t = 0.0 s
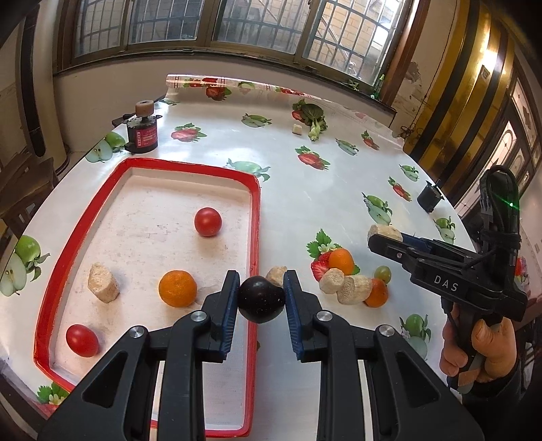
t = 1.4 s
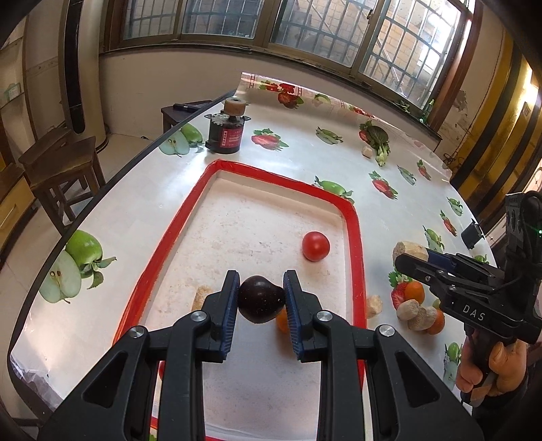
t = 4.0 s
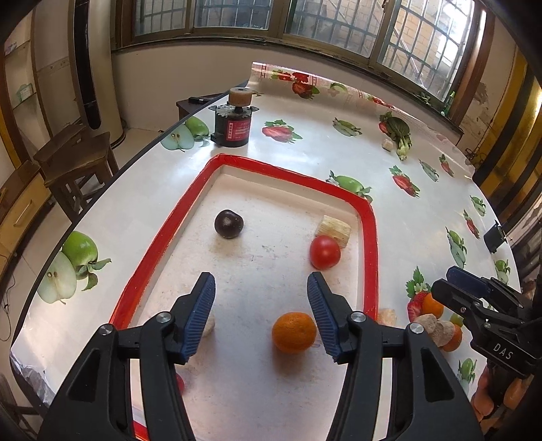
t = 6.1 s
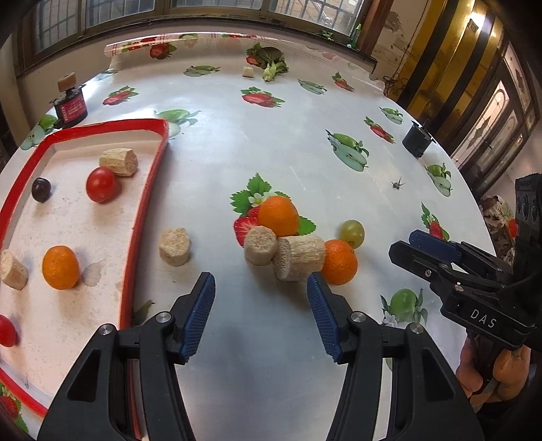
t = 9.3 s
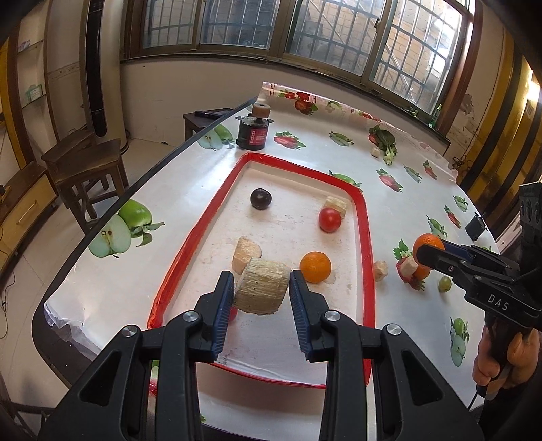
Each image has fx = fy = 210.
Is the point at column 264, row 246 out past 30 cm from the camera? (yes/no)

no

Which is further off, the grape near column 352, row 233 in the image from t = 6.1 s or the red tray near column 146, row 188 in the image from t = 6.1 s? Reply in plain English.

Of the grape near column 352, row 233 in the image from t = 6.1 s and the red tray near column 146, row 188 in the image from t = 6.1 s, the camera is farther from the grape.

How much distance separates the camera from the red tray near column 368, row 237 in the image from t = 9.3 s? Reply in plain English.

The red tray near column 368, row 237 in the image from t = 9.3 s sits 25.3 cm from the camera.

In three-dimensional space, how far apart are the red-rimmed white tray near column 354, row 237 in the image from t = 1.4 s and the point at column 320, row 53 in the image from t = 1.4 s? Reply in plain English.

The straight-line distance between the red-rimmed white tray near column 354, row 237 in the image from t = 1.4 s and the point at column 320, row 53 in the image from t = 1.4 s is 144.6 cm.

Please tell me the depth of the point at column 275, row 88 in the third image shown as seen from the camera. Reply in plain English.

The point at column 275, row 88 in the third image shown sits 48.0 cm from the camera.

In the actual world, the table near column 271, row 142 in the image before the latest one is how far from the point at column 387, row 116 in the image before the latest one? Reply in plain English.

The distance of the table near column 271, row 142 in the image before the latest one from the point at column 387, row 116 in the image before the latest one is about 44.9 cm.

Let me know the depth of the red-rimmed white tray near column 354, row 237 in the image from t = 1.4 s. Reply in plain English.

The red-rimmed white tray near column 354, row 237 in the image from t = 1.4 s sits 24.6 cm from the camera.

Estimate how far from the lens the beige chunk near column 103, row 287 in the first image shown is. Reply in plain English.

The image puts the beige chunk near column 103, row 287 in the first image shown at a depth of 13.8 cm.

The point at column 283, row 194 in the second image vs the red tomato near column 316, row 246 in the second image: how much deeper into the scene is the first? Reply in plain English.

The depth gap between the red tomato near column 316, row 246 in the second image and the farther point at column 283, row 194 in the second image is 7.1 cm.

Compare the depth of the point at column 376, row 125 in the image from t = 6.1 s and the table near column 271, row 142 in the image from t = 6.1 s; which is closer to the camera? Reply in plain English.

Depth-wise, of the point at column 376, row 125 in the image from t = 6.1 s and the table near column 271, row 142 in the image from t = 6.1 s, the nearer is the table near column 271, row 142 in the image from t = 6.1 s.

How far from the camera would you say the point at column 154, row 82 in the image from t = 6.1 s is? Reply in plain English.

The distance from the camera to the point at column 154, row 82 in the image from t = 6.1 s is 30.9 cm.

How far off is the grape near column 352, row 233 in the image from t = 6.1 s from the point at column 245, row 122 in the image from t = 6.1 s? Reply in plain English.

The segment joining the point at column 245, row 122 in the image from t = 6.1 s and the grape near column 352, row 233 in the image from t = 6.1 s has a length of 20.0 cm.

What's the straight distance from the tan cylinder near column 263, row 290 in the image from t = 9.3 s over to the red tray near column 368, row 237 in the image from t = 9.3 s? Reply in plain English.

A string stretched from the tan cylinder near column 263, row 290 in the image from t = 9.3 s to the red tray near column 368, row 237 in the image from t = 9.3 s would measure 20.2 cm.

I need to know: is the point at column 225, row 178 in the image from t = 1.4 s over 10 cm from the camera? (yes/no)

yes

